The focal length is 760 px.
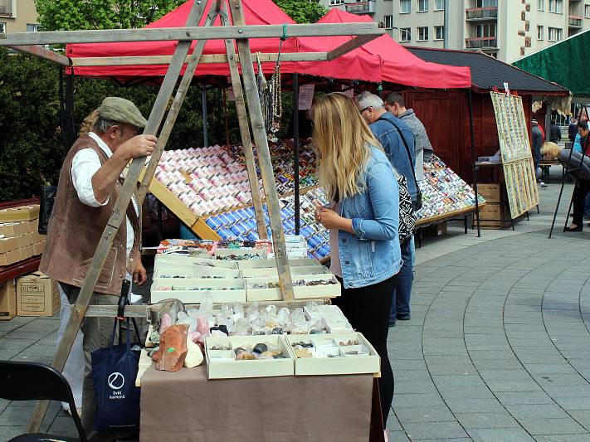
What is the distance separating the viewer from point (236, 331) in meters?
3.50

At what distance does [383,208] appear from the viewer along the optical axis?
3.79 meters

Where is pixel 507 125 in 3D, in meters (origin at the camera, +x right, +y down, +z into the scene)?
(3.53, -1.59, 12.63)

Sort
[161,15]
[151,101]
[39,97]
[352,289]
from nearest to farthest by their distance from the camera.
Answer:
[352,289], [39,97], [151,101], [161,15]

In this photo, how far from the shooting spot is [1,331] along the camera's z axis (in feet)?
21.4

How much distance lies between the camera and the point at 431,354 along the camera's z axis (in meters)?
5.93

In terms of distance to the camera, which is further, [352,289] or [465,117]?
[465,117]

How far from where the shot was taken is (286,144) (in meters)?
9.64

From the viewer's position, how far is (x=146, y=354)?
3224 millimetres

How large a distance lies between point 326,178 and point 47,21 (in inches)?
1015

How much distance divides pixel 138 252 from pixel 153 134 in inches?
43.1

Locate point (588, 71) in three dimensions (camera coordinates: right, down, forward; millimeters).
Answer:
(6064, -3083, 15703)

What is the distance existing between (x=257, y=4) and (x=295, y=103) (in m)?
1.79

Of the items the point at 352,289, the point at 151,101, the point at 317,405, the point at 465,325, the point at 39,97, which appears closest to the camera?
the point at 317,405

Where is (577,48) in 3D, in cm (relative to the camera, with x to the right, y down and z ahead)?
(582, -355, 1565)

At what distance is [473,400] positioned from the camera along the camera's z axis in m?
4.92

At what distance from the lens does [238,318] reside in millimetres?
3663

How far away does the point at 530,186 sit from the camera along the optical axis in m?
14.3

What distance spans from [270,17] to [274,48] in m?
1.13

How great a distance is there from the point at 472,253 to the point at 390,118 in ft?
14.6

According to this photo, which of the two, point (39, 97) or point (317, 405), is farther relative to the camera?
point (39, 97)

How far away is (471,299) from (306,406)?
507cm
